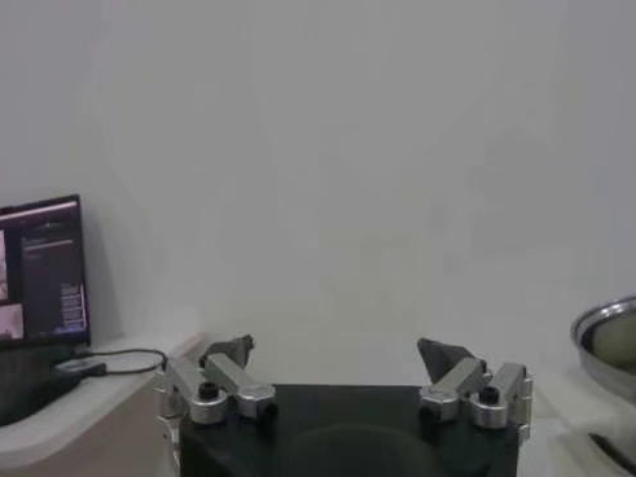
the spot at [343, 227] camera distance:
66 centimetres.
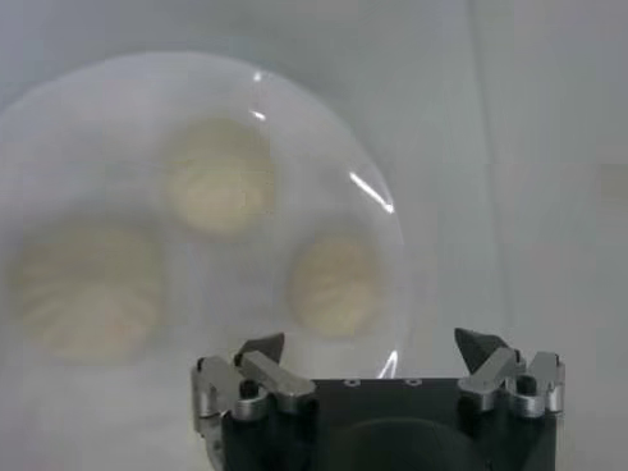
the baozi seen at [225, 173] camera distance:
32 centimetres.
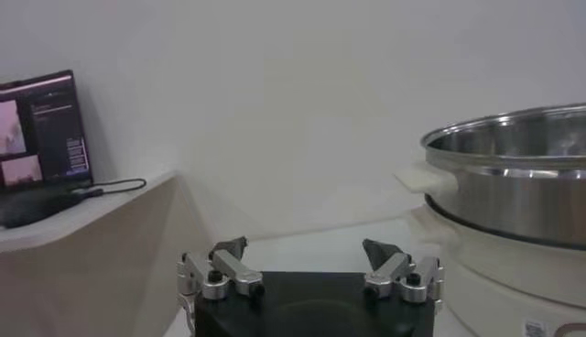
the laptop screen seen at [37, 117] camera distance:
66 centimetres.
